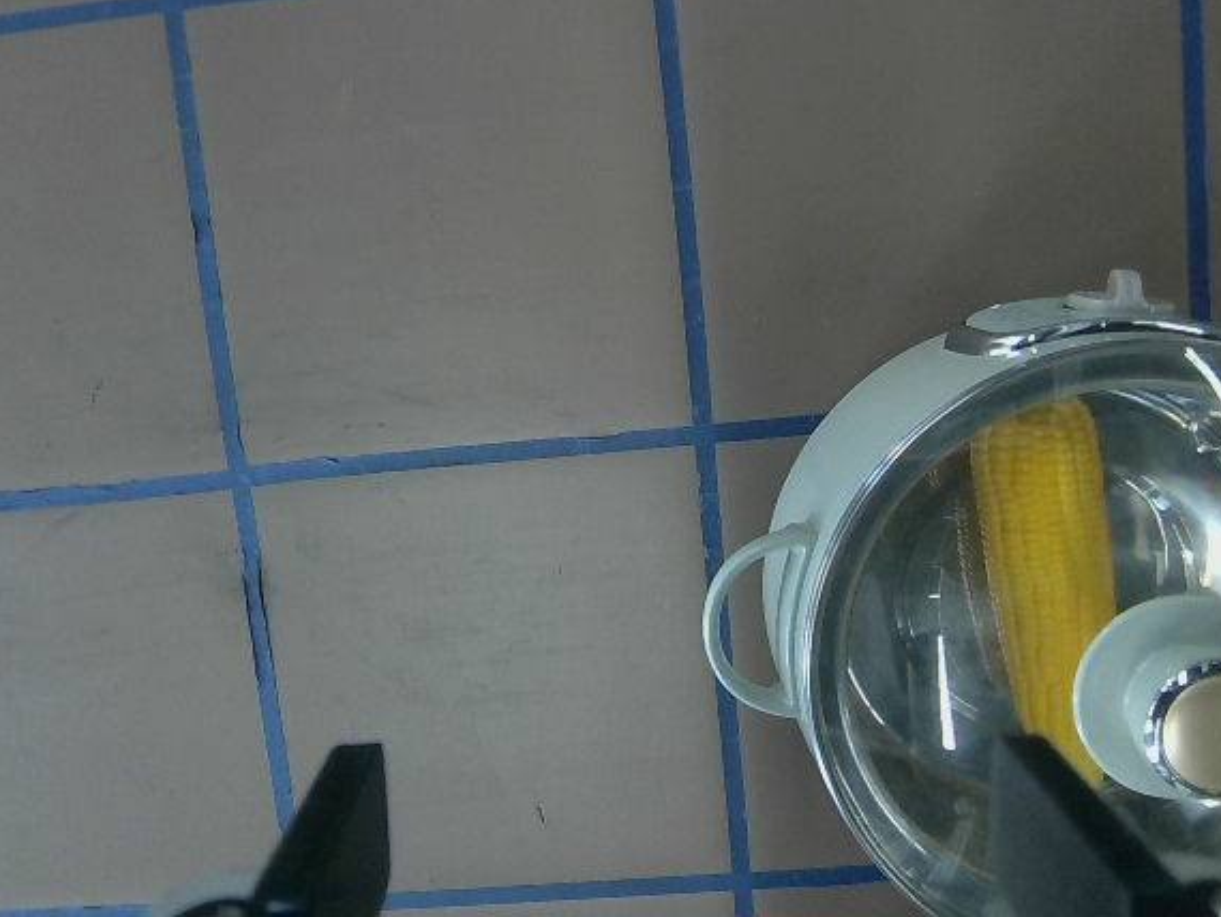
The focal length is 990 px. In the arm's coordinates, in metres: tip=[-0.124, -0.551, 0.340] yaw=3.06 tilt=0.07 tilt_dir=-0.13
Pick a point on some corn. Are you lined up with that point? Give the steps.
Corn: pixel (1046, 519)
Spot straight below the gripper: (679, 452)
Gap right in the picture ≈ 0.144 m
Gap up in the picture ≈ -0.012 m
Picture right, in the arm's axes = (cos(yaw), sin(yaw)) = (cos(3.06), sin(3.06)) = (-0.997, 0.082)
Picture up, in the arm's axes = (-sin(yaw), cos(yaw)) = (-0.082, -0.997)
Move = gap right · picture right + gap up · picture up = 0.144 · (-0.997, 0.082) + (-0.012) · (-0.082, -0.997) = (-0.143, 0.024) m
Target = tip + move = (-0.124, -0.551) + (-0.143, 0.024) = (-0.267, -0.527) m
Distance to move = √((-0.143)² + 0.024²) = 0.145 m
Lined up (within 0.02 m)? 0.145 ≥ 0.02, so no
